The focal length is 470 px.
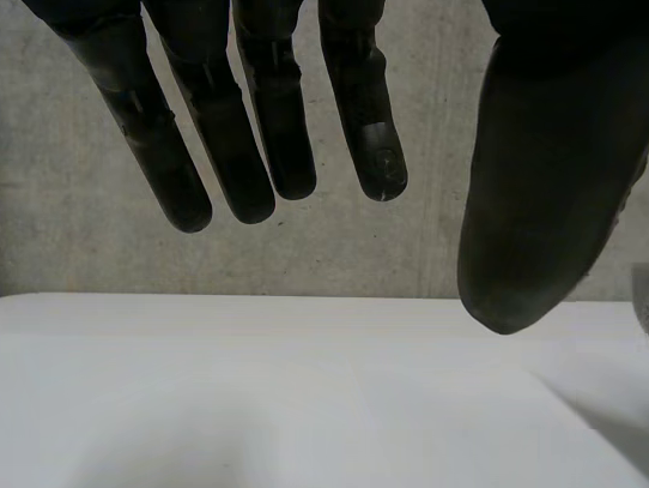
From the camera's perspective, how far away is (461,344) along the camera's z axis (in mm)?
515

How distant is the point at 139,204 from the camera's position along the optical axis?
0.619 m

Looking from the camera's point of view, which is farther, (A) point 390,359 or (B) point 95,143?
(B) point 95,143

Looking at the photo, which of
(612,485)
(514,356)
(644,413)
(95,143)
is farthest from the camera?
(95,143)

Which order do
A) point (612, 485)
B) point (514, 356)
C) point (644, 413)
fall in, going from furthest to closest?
1. point (514, 356)
2. point (644, 413)
3. point (612, 485)

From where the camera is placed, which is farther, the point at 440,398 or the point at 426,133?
the point at 426,133

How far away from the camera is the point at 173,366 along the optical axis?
439 mm

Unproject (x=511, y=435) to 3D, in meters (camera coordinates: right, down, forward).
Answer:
(0.143, 0.146, 0.345)

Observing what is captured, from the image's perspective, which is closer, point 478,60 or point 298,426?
point 298,426

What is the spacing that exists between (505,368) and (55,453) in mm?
388

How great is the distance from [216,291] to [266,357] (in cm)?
20.7

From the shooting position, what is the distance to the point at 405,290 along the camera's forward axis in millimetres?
669

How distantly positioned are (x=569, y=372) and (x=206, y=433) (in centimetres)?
35.0

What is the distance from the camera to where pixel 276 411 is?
37.1 centimetres

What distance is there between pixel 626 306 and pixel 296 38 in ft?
1.996

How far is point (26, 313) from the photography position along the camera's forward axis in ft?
1.803

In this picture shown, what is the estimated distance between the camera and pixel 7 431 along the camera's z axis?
334mm

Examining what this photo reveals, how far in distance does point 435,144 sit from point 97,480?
53.5 centimetres

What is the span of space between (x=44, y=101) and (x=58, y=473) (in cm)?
46.4

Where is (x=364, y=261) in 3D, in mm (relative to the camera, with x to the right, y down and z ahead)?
(57, 26, 657)

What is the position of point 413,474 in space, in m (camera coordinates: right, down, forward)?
(0.059, 0.152, 0.301)

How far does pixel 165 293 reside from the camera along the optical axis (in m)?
0.639

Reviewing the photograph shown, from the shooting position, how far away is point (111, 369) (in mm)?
427
